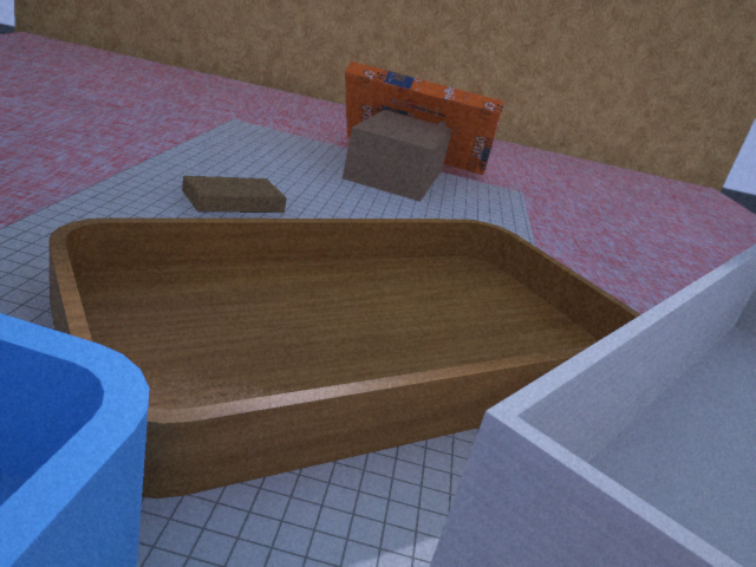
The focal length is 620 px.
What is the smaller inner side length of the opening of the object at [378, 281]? Around 11.7 centimeters
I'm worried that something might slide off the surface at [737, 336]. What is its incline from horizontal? Around 0°
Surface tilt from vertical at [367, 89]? Around 37°
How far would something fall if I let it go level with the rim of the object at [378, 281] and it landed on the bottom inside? Around 2.0 centimeters
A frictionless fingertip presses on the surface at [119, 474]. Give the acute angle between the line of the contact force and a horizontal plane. Around 0°
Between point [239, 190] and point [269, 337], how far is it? Around 14.3 centimeters
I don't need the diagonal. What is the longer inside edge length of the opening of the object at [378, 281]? Around 21.7 centimeters
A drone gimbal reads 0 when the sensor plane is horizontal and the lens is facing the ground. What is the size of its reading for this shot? Around 65°
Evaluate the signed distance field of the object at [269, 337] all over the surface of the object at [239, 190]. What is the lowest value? Around 6.6 centimeters
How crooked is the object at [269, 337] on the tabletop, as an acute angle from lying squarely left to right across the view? Around 30°
